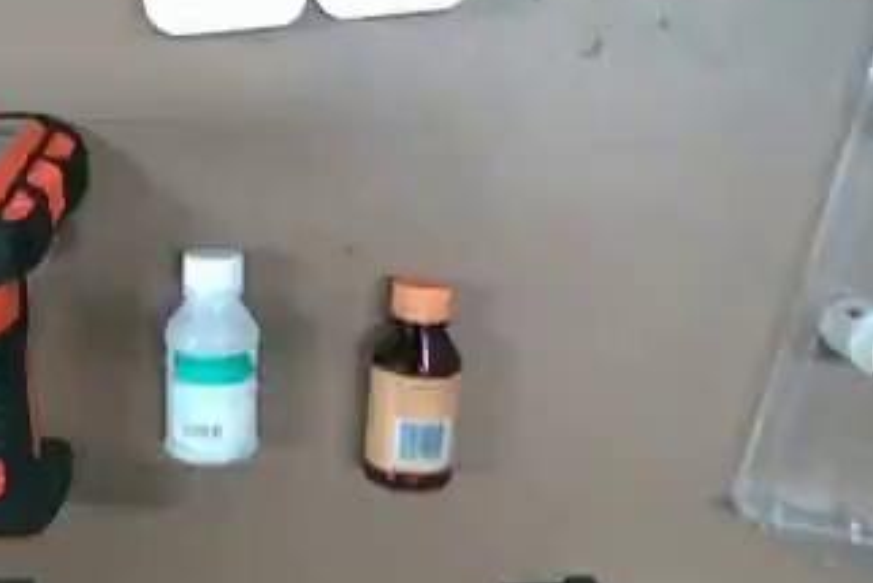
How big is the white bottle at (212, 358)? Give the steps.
Physical size: about 10.3 cm
Opposite edges: (212, 250), (212, 465)
Size in pixels = 465 - 250 = 215 px
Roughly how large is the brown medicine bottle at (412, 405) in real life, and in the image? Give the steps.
Physical size: about 10.0 cm
Opposite edges: (407, 490), (420, 281)
Size in pixels = sqrt((420 - 407)^2 + (490 - 281)^2) = 209 px
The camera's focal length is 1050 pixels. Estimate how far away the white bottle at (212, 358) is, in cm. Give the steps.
Depth = focal length * physical size / size in pixels = 1050 * 10.3 / 215 = 50.3 cm
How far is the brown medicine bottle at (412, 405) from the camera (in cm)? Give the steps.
Depth = focal length * physical size / size in pixels = 1050 * 10.0 / 209 = 50.2 cm
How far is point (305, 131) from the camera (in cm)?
50.9
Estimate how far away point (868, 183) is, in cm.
50.1
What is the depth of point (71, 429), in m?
0.549
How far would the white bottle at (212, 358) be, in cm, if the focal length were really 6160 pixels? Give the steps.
Depth = focal length * physical size / size in pixels = 6160 * 10.3 / 215 = 295.1 cm
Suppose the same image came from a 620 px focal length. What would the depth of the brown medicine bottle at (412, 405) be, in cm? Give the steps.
Depth = focal length * physical size / size in pixels = 620 * 10.0 / 209 = 29.7 cm
